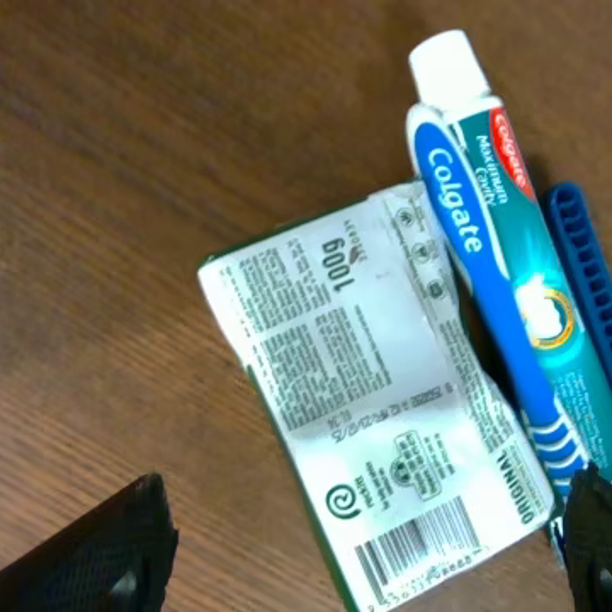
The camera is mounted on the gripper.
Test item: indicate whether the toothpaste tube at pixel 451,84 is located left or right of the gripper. right
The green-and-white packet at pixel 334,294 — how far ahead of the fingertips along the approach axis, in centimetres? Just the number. 4
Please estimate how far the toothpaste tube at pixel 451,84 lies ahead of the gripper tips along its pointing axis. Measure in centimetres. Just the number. 8
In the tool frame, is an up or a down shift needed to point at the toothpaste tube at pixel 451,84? up
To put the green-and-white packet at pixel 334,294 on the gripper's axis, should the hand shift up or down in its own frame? up
